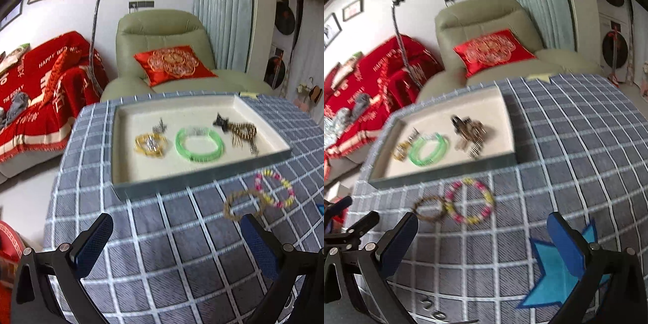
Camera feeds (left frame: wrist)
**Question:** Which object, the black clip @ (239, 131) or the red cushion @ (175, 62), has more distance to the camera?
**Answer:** red cushion

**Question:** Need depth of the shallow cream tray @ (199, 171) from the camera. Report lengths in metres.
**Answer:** 0.174

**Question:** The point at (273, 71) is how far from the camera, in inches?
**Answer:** 43.3

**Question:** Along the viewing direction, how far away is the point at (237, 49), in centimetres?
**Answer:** 84.9

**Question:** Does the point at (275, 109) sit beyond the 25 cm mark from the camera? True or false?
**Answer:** True

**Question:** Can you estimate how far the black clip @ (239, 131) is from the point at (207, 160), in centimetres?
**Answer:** 10.2

